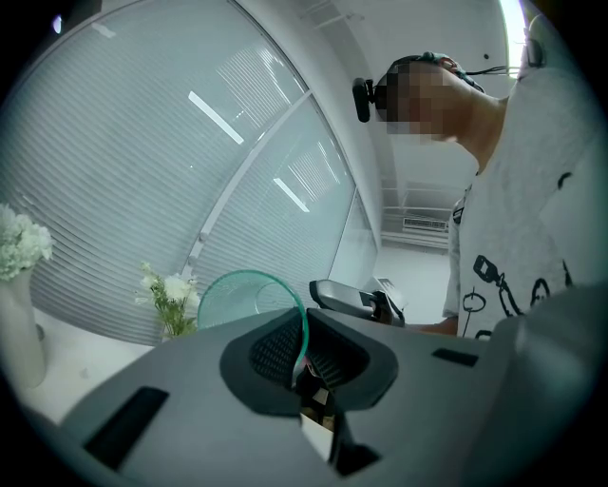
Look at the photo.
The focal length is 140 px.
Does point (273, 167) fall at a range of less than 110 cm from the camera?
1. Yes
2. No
1
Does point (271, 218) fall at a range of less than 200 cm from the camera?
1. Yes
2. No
1
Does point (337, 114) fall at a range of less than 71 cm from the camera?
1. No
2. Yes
1
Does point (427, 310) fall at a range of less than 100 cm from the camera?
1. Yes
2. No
2
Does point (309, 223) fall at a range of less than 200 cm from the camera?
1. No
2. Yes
2
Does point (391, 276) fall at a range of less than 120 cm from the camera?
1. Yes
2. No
2
